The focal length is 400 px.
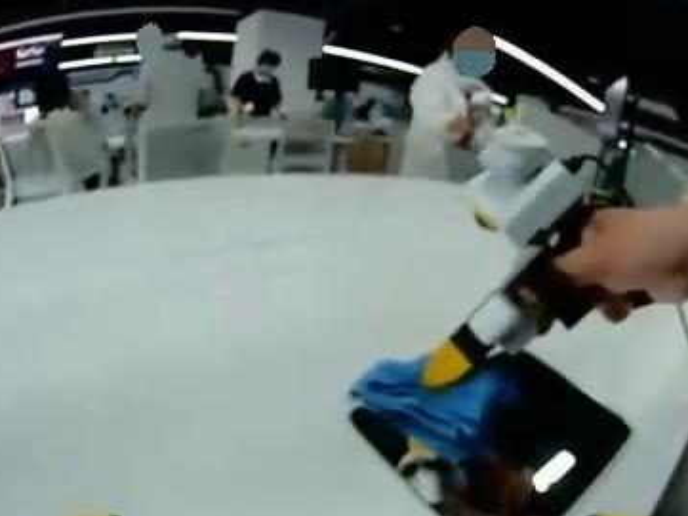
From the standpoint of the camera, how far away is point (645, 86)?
397.2 centimetres

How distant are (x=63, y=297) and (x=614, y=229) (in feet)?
1.846

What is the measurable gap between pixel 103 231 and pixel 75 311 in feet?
1.089

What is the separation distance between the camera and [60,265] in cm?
50.9

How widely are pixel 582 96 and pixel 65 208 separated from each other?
6.238 m

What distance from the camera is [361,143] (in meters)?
4.189

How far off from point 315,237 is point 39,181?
6.192 ft

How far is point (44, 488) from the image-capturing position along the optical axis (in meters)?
0.177

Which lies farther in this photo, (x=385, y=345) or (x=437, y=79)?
(x=437, y=79)

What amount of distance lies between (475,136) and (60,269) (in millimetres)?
1639

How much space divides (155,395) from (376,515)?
0.194 meters

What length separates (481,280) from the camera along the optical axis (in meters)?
0.605

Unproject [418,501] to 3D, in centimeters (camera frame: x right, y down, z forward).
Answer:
(4.8, 15.0, 21.6)

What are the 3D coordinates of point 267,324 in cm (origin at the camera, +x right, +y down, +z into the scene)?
(-7.8, 6.7, 40.6)

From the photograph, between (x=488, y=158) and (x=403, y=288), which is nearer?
(x=488, y=158)

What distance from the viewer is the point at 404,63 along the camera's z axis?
5171mm

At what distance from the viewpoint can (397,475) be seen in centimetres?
23.6

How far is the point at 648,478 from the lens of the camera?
0.768 ft

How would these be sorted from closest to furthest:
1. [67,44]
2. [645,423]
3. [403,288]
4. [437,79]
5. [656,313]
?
[645,423], [403,288], [656,313], [437,79], [67,44]

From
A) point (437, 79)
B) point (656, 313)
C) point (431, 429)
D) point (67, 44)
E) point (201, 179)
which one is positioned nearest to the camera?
point (431, 429)

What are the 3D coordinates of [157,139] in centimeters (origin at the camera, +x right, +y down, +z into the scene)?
(-92.2, -63.3, 183.7)

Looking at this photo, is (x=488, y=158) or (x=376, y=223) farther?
(x=376, y=223)

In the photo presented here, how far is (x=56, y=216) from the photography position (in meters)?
0.767
